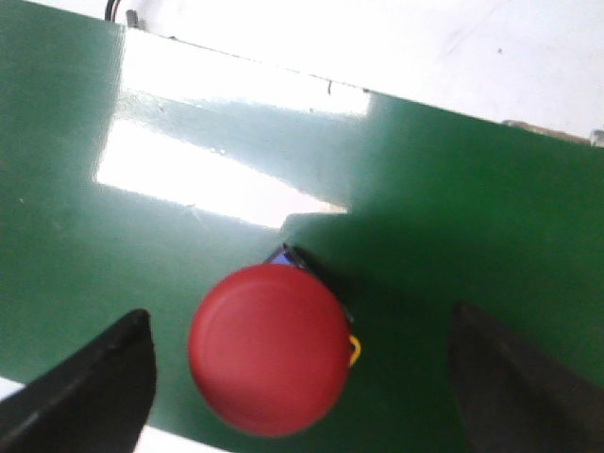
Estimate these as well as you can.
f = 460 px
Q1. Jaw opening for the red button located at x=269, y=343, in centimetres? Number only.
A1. 3.4

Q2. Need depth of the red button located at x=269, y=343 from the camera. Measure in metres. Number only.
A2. 0.095

